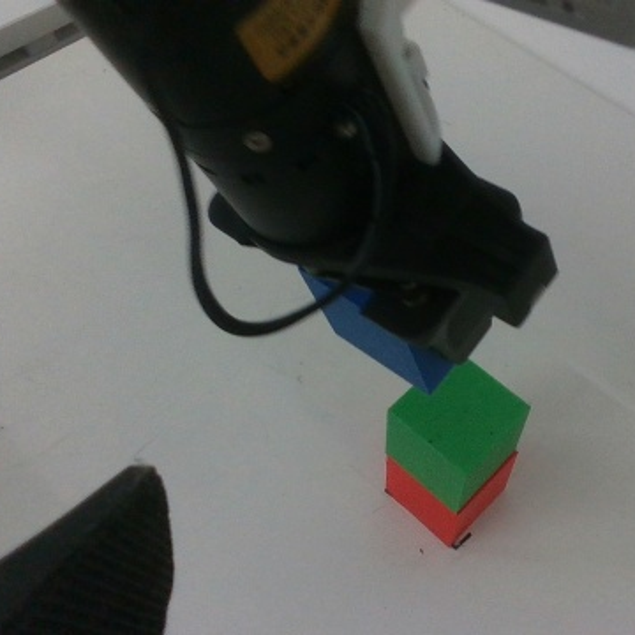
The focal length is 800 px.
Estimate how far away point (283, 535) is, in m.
0.45
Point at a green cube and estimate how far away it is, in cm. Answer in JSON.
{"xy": [454, 429], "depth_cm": 37.4}
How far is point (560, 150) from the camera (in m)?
0.62
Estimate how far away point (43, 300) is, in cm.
53.7
